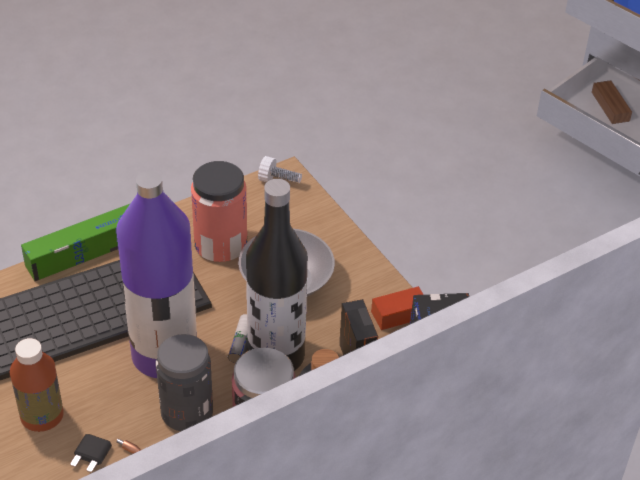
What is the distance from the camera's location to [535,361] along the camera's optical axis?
3.979 feet

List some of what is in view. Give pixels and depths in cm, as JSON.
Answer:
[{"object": "bolt", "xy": [275, 171], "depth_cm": 192.8}, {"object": "battery", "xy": [239, 340], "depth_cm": 169.6}]

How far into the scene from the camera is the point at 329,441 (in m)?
1.097

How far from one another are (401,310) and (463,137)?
1.513 m

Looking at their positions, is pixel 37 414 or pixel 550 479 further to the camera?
pixel 37 414

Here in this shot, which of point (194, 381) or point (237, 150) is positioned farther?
point (237, 150)

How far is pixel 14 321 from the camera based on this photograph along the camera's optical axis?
171.3cm

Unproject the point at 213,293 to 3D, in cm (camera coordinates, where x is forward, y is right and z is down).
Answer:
(178.2, -14.8, 7.4)

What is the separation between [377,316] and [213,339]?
0.224 meters

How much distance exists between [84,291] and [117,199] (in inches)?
49.41

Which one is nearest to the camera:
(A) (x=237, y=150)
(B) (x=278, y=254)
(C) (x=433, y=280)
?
(B) (x=278, y=254)

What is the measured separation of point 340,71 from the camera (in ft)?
11.006

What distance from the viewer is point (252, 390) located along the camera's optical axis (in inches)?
60.66

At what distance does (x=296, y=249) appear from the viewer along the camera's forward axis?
1551 millimetres

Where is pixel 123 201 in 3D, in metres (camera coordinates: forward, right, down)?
(2.986, -0.457, -0.089)

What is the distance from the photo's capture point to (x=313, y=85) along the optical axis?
3310 mm

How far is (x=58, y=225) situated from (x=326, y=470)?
1910 millimetres

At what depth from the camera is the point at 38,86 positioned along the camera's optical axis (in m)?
3.276
